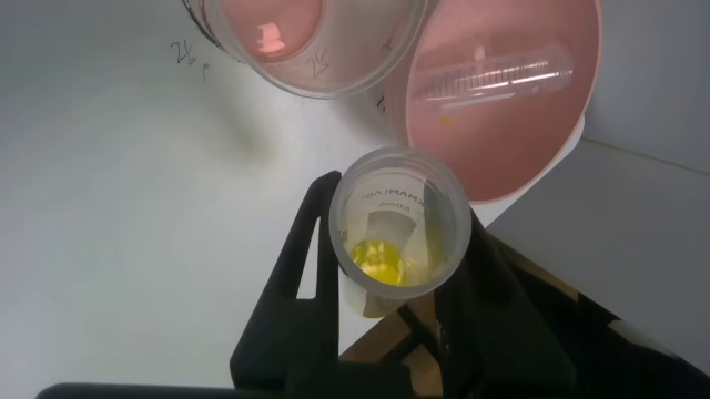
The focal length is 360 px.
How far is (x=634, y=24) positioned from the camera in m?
0.27

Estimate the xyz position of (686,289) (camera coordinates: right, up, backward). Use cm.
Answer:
(39.0, -10.1, -41.7)

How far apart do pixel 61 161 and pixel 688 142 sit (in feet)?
1.50

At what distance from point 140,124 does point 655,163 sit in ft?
1.42

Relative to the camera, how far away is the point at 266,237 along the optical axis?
26.9 cm

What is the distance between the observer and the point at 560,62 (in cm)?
24.7

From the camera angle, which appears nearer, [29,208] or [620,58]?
[29,208]

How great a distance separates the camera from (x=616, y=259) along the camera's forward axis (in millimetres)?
494

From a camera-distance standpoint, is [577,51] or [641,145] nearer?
[577,51]

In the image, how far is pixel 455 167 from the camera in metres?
0.27

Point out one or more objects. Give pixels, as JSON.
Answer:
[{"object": "ribbed yellow-pigment tube", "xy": [401, 226]}]

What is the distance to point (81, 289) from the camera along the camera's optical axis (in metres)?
0.23

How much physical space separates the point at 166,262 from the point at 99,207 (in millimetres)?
55

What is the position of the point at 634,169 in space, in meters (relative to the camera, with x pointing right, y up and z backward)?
(0.289, 0.035, -0.366)

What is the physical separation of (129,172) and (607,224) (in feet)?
1.73

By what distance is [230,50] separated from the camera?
20.3cm

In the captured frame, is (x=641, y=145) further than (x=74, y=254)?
Yes

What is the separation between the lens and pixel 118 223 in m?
0.22
